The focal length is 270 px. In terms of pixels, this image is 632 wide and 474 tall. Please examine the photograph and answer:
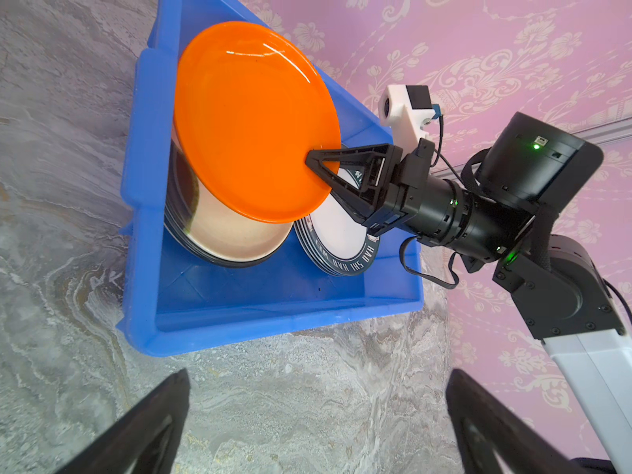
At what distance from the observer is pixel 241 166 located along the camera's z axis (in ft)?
0.73

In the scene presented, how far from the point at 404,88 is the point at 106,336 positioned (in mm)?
336

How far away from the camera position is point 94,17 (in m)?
0.22

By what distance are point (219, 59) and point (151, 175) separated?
0.11m

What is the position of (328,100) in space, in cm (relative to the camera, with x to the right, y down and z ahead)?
(1.2, -12.6, 26.1)

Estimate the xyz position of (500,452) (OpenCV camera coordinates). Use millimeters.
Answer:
(47, 52, 69)

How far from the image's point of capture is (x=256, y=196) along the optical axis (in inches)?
9.05

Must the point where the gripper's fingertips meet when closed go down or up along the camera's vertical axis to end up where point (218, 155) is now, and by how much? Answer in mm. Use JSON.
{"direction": "up", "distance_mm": 110}

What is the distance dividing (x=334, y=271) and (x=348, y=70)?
330mm

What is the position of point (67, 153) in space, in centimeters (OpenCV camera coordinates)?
(-18.6, -5.8, 19.9)

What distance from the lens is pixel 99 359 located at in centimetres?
19.8

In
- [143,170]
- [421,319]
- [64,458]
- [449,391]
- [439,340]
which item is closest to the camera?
[449,391]

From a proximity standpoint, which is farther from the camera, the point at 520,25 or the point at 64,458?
the point at 520,25

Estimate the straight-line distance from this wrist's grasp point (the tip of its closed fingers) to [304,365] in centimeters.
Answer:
26.2

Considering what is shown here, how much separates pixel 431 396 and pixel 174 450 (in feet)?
2.09

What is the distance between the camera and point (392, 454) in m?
0.45

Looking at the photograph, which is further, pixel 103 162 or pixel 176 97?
pixel 103 162

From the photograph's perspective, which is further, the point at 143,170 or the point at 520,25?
the point at 520,25

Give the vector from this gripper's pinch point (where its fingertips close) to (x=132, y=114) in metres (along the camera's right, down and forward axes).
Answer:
(-0.103, -0.114, 0.054)

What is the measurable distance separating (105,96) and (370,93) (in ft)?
1.39

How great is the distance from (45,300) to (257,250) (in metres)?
0.15

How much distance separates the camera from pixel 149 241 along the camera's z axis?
5.67 inches

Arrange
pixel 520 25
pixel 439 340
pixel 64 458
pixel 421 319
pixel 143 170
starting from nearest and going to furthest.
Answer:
pixel 143 170 → pixel 64 458 → pixel 520 25 → pixel 421 319 → pixel 439 340

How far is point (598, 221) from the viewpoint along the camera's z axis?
1.952ft

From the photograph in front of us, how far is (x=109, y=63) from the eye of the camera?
225 millimetres

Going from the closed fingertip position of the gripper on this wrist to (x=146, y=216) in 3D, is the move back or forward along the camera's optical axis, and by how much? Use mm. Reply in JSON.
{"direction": "forward", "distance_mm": 50}

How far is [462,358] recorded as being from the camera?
2.435 feet
